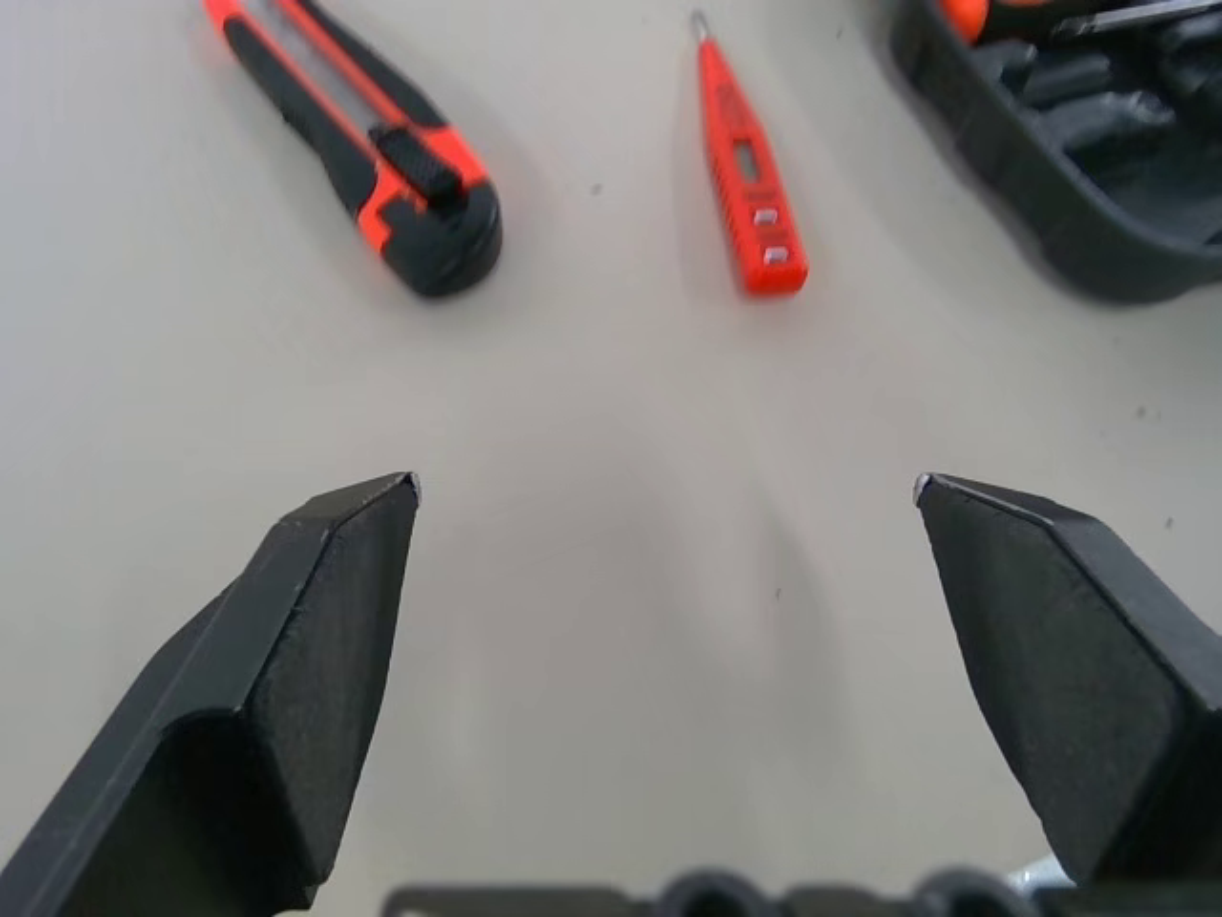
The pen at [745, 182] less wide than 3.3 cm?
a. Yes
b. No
a. Yes
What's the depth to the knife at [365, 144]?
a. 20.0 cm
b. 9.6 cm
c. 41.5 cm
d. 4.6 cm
a. 20.0 cm
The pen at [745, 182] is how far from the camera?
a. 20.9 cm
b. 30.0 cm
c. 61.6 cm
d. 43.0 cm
a. 20.9 cm
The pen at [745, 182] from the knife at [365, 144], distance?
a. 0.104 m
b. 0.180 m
a. 0.104 m
